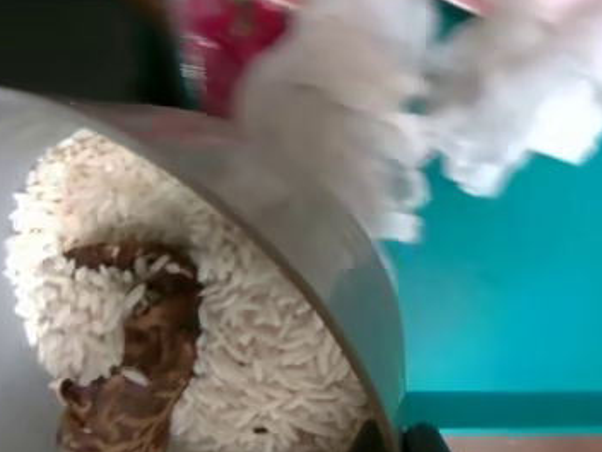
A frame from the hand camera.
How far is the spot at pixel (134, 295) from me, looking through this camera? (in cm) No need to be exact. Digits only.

13

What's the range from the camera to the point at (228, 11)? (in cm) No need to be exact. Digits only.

19

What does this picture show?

A close, slightly blurry view of a pale round container holding white rice and something brown, with crumpled white material and a blue-green surface beside it.

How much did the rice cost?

The photo can't show what the rice cost.

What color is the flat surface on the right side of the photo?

It is blue-green, like teal.

